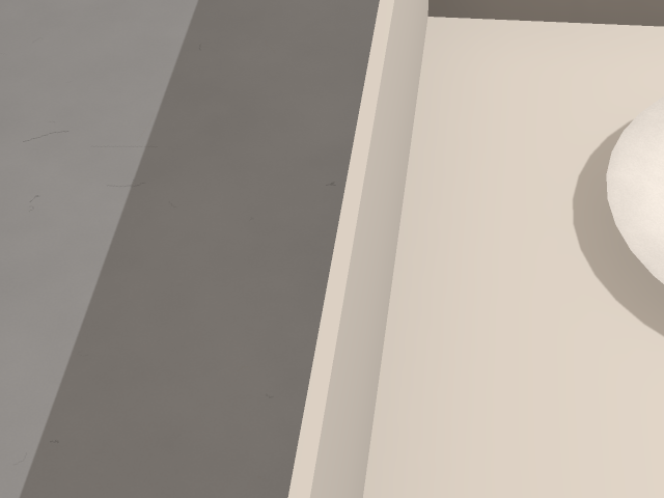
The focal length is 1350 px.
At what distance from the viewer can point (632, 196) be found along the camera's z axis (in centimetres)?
50.3

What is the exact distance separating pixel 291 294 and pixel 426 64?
148 millimetres

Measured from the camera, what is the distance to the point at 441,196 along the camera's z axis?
52.6 centimetres

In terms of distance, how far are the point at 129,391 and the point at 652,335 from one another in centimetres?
18.1

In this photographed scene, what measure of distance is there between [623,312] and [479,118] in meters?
0.12

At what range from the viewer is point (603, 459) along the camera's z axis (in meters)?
0.43

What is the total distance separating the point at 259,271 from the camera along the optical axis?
502 millimetres

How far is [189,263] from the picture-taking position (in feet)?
1.66

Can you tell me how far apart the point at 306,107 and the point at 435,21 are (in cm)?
8.2

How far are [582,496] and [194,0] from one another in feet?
1.06

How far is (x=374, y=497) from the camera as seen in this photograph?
0.42m

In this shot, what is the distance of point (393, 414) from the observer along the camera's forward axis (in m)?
0.45

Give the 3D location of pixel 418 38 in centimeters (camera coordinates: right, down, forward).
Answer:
(3.6, -8.6, 55.5)

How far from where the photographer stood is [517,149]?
545 mm

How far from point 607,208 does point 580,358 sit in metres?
0.08

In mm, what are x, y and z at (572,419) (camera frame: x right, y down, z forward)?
(78, 56, 443)

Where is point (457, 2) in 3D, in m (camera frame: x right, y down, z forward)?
(0.056, -0.111, 0.610)

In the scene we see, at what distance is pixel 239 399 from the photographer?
1.499 ft
